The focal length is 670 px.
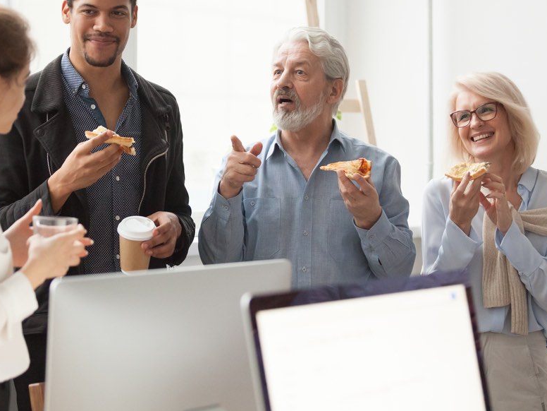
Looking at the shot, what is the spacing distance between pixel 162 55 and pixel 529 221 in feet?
6.50

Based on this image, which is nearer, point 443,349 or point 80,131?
point 443,349

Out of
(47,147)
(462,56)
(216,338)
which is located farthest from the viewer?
(462,56)

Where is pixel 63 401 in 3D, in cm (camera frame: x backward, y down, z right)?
(-84, 25, -27)

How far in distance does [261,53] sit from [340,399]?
3017 millimetres

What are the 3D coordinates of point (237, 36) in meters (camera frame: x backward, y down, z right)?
(-3.58, -0.90, -0.19)

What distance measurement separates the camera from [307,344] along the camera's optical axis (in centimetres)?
85

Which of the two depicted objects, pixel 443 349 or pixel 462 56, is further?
pixel 462 56

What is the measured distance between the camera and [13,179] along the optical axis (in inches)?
72.4

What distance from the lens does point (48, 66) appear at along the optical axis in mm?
1980

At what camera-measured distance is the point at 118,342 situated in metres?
0.88

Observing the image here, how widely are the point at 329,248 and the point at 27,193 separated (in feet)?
2.98

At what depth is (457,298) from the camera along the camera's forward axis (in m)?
1.03

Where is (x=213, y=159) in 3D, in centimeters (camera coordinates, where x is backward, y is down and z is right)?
(-349, -24, -31)

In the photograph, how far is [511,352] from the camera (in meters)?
1.97

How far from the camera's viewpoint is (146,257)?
175 cm

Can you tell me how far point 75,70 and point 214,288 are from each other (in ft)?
4.15

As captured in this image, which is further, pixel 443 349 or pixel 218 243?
pixel 218 243

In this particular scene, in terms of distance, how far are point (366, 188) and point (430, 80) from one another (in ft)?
6.12

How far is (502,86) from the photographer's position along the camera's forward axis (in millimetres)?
2102

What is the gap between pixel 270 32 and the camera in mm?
3700

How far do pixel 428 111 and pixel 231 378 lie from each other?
9.44 feet

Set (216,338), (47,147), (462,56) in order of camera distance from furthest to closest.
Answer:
(462,56), (47,147), (216,338)
